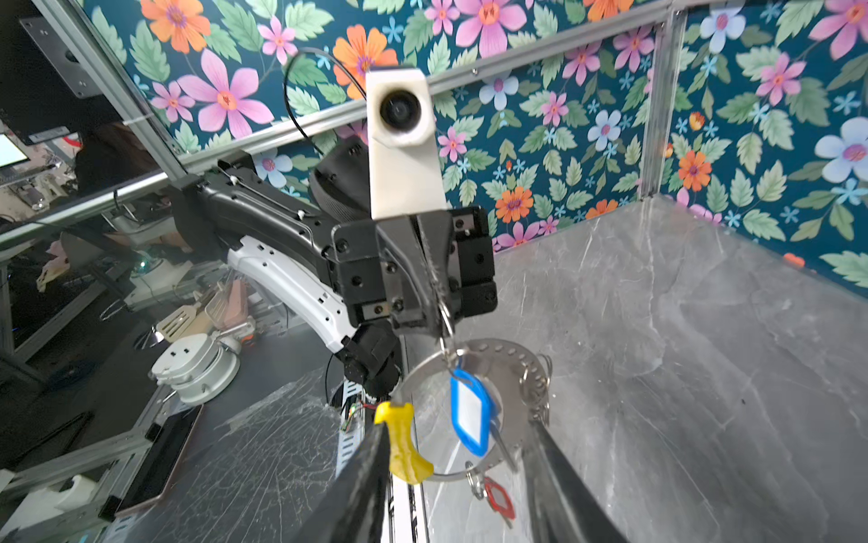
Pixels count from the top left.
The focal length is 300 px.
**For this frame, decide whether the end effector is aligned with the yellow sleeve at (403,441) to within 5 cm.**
yep

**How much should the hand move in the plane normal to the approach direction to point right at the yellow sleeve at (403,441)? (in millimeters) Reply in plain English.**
The in-plane displacement from the gripper axis to the yellow sleeve at (403,441) amounts to 20 mm to the left and 31 mm down.

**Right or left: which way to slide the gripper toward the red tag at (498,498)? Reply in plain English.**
From the hand's current position, the red tag at (498,498) is to the right.

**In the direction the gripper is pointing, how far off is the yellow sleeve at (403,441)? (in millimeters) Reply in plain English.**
The fingertips would draw level with the yellow sleeve at (403,441) after a forward move of 19 mm.

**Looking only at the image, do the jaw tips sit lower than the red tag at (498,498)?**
Nope.

